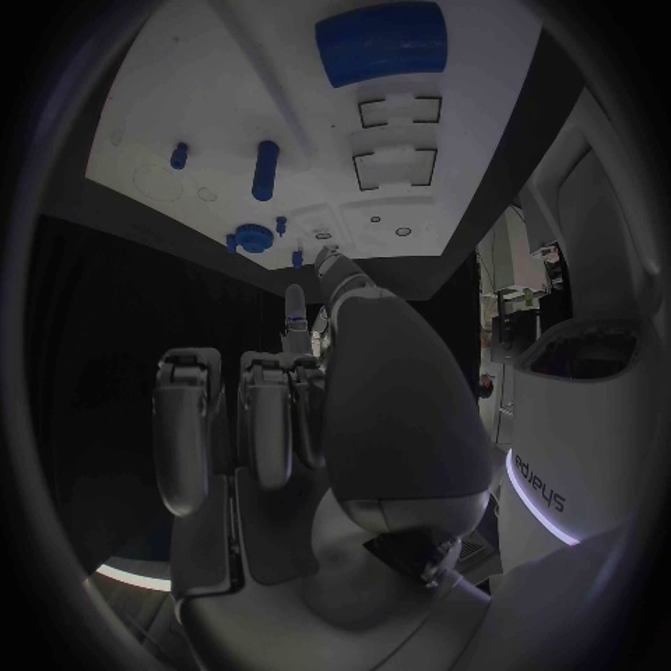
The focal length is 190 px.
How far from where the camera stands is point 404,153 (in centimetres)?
11.5

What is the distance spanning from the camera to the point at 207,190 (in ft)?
0.534

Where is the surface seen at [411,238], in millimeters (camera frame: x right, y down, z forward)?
(132, -125, 275)

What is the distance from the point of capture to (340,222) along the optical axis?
0.810 ft

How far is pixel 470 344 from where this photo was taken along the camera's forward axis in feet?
4.408

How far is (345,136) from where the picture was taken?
0.402 ft

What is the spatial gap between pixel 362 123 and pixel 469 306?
1.669 meters

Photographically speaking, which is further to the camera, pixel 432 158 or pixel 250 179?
pixel 250 179

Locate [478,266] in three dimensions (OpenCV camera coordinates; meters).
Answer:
(1.472, -0.542, 1.483)

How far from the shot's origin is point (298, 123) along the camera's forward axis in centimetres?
11.1

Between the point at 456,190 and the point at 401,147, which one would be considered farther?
the point at 456,190

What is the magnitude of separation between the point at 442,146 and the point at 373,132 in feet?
0.214

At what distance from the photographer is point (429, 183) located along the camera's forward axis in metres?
0.137

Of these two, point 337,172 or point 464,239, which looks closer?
point 337,172

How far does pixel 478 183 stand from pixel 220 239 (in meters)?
0.378

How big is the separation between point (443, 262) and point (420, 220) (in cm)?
18.3

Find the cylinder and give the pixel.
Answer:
(380,42)

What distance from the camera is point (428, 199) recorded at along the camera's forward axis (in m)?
0.182

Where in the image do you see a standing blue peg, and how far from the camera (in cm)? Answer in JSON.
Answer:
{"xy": [264, 168], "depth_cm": 11.4}
